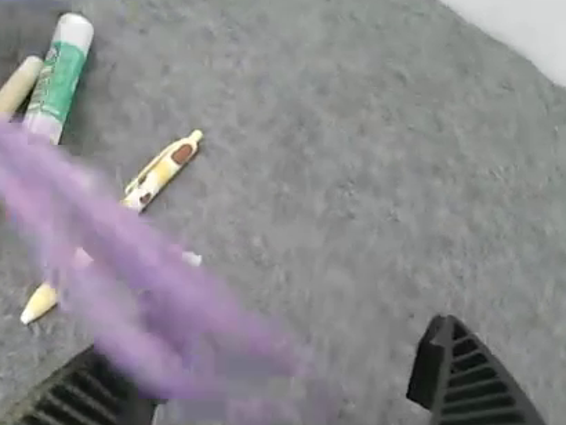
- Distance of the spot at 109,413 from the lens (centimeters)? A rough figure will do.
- The camera is 10 cm from the spot at 109,413.
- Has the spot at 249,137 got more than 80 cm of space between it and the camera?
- no
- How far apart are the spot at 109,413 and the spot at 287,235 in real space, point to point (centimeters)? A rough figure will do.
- Straight line: 27 cm.
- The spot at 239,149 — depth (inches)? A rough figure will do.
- I'd say 15 in.
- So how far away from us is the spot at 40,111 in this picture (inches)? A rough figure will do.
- That's 13 in.
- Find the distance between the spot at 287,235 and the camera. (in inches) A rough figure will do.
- Depth: 14 in.
